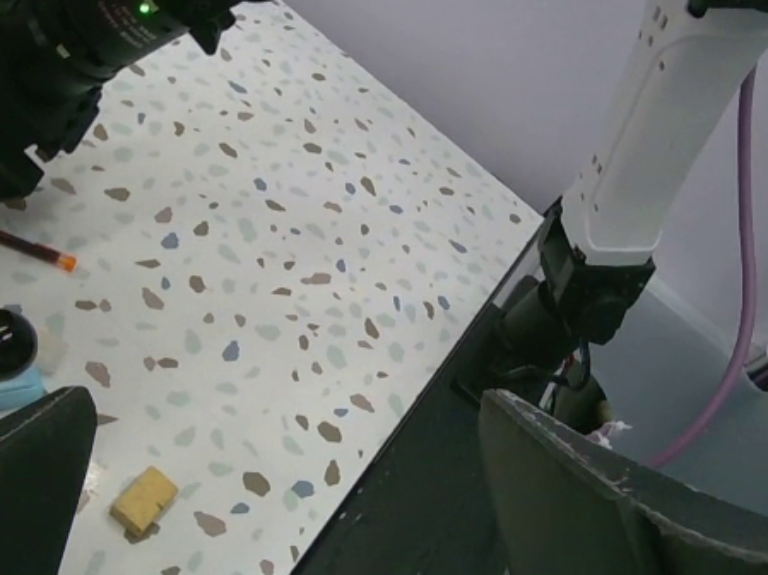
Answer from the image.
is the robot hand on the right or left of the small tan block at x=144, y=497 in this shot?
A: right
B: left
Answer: A
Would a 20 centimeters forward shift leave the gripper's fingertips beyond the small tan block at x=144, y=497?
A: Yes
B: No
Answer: A
